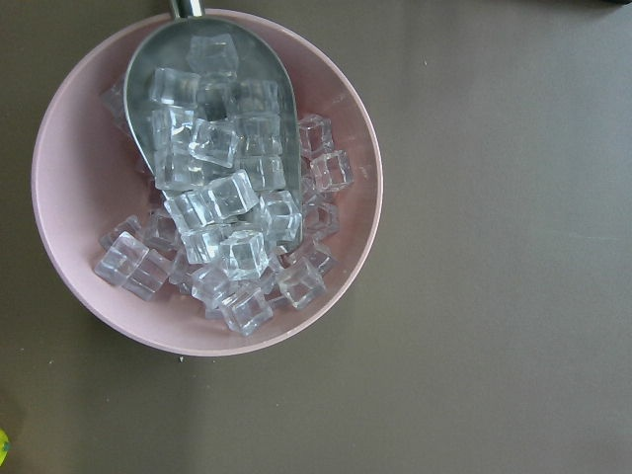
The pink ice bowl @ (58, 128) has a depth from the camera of 0.264 m.
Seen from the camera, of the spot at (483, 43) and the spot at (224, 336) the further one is the spot at (483, 43).
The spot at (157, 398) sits 0.358 m from the camera.
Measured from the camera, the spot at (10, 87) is 0.348 m away.
